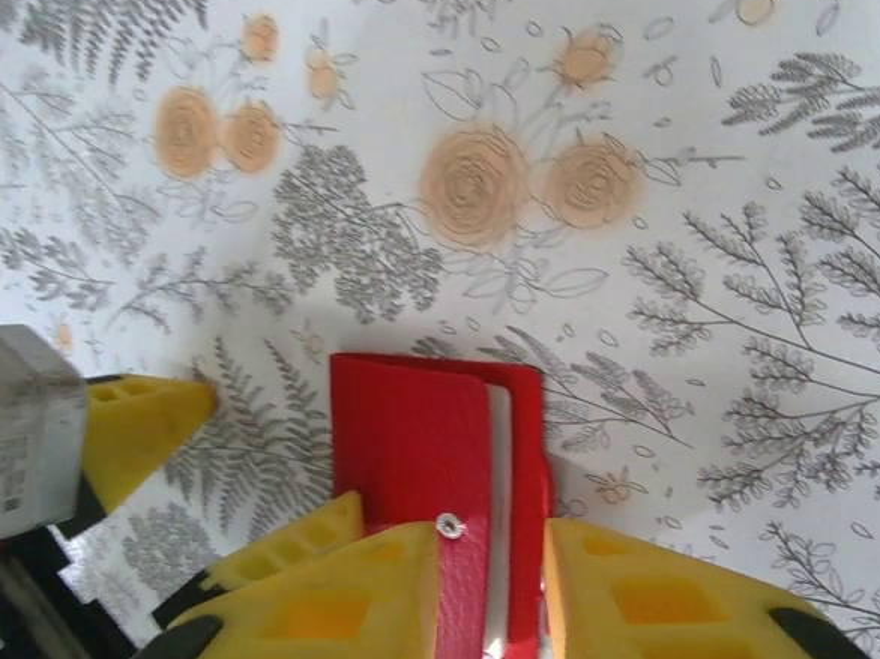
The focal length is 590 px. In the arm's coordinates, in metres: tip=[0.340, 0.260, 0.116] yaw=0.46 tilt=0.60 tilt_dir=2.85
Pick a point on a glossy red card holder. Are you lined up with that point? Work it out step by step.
Glossy red card holder: pixel (412, 416)
Where the gripper would land if lowered vertically: (633, 425)
Offset right in the picture ≈ -0.072 m
Offset up in the picture ≈ 0.000 m
Picture right, in the arm's axes = (cos(yaw), sin(yaw)) = (cos(0.46), sin(0.46)) = (0.896, 0.444)
Picture up, in the arm's axes = (-sin(yaw), cos(yaw)) = (-0.444, 0.896)
Move = offset right · picture right + offset up · picture up = -0.072 · (0.896, 0.444) + 0.000 · (-0.444, 0.896) = (-0.065, -0.032) m
Target = tip + move = (0.340, 0.260) + (-0.065, -0.032) = (0.275, 0.228) m
Distance to move = √((-0.065)² + (-0.032)²) = 0.072 m
Lined up (within 0.02 m)? 0.072 ≥ 0.02, so no
